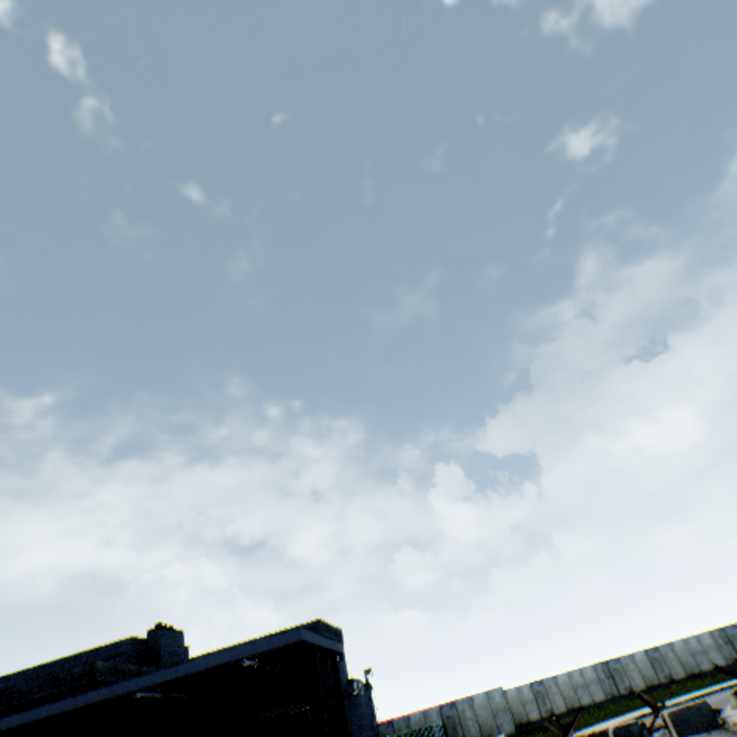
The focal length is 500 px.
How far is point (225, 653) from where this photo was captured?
17.4m

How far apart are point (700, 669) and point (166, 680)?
158ft

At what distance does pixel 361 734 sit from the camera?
23206 millimetres

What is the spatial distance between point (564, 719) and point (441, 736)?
14.7m

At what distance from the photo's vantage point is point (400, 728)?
1433 inches

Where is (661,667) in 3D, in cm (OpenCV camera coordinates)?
(2657, 2729, 4452)

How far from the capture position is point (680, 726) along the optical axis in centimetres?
1846

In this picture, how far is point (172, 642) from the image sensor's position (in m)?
24.9

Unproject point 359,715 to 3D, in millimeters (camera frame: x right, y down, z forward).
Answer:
(-382, 16809, 23899)

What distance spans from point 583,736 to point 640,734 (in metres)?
2.10

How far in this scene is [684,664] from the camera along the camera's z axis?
145ft

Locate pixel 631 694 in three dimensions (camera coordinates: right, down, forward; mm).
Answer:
(23566, 29300, 43967)

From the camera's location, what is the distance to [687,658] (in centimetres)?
4444

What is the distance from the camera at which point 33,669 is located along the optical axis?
923 inches

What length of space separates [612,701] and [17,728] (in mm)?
46081

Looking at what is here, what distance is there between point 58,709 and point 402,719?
2717 centimetres

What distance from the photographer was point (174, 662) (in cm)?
2272

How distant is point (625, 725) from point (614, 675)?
32367 millimetres
